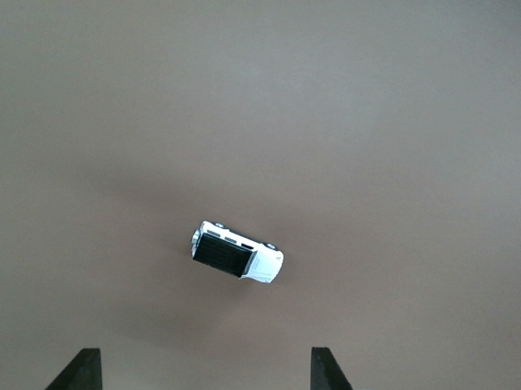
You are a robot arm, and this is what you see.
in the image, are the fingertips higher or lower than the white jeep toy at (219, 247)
lower
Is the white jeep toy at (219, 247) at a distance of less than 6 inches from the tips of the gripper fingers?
no
